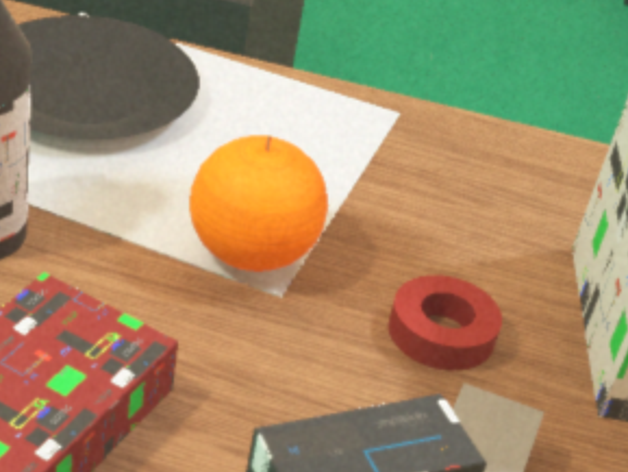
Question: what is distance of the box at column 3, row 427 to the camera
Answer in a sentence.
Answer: The depth is 64.5 centimeters.

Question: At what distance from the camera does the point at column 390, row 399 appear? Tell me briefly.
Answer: Close to 76.2 centimeters.

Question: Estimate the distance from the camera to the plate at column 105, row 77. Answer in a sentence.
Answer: The plate at column 105, row 77 sits about 97.0 centimeters away.

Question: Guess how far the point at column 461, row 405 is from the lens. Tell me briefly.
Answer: About 72.5 centimeters.

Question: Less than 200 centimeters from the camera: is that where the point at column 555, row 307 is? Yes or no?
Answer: yes

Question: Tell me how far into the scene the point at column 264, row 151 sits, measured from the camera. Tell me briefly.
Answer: 79.5 centimeters or so.

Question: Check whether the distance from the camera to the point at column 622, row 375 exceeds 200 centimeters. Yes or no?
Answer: no

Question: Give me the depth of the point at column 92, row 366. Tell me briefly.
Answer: 68.8 centimeters or so.

